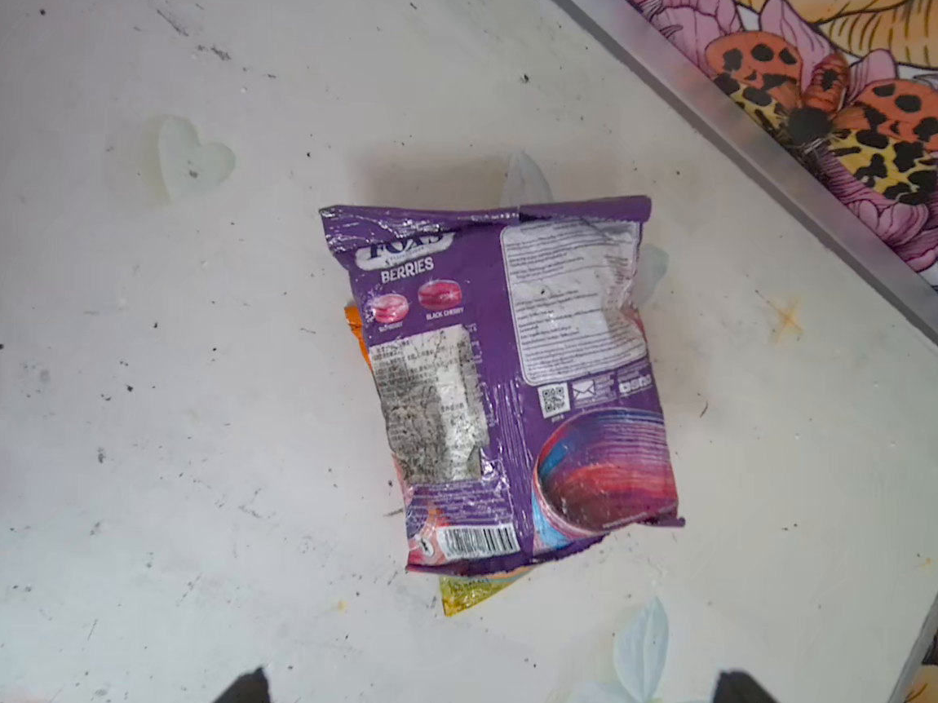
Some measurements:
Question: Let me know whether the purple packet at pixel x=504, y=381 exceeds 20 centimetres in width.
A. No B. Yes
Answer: A

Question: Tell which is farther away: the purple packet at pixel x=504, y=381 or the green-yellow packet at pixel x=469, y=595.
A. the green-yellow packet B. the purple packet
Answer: A

